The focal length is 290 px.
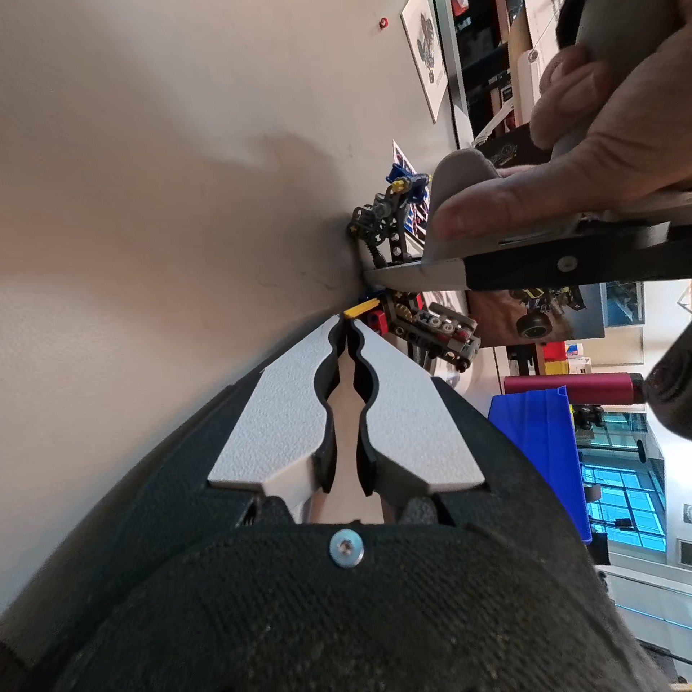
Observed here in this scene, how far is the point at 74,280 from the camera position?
0.229 ft

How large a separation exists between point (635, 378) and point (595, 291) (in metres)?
0.316

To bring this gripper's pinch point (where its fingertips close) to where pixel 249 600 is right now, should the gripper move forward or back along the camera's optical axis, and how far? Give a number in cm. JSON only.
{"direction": "back", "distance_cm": 10.9}

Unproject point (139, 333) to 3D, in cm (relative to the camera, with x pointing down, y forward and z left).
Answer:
(-0.3, 8.0, 5.7)

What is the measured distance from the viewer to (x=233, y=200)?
0.358ft

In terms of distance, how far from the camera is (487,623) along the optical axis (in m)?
0.042

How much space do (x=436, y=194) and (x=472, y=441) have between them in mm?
112

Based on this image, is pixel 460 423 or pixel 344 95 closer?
pixel 460 423

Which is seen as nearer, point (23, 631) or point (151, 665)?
point (151, 665)

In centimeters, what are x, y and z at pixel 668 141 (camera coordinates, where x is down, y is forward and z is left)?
(-5.6, 8.0, -8.9)

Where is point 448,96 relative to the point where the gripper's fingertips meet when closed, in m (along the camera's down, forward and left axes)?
(-0.371, 0.296, -0.159)

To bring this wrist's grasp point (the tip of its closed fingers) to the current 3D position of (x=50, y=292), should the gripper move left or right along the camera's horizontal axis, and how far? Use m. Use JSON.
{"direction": "left", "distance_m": 0.067}

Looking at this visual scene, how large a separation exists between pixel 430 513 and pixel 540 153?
1.381 feet

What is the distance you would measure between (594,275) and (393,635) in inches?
4.69

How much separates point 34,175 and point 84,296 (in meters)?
0.028

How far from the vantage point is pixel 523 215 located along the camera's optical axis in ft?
0.350

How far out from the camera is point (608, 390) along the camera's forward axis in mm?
532

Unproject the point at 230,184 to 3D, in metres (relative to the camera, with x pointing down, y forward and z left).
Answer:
(-0.060, 0.109, 0.043)

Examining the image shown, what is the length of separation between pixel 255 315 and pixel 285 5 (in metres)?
0.162

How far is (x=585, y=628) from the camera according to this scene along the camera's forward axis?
41mm

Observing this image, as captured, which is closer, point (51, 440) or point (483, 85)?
point (51, 440)

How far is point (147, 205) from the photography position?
85mm

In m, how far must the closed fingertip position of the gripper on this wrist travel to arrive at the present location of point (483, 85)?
1.681

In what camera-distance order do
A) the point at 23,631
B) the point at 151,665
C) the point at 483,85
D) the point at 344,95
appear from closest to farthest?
the point at 151,665, the point at 23,631, the point at 344,95, the point at 483,85

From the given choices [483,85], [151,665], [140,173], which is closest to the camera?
[151,665]

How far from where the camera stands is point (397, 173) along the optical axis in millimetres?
150

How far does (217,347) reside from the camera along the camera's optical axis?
9.8 centimetres
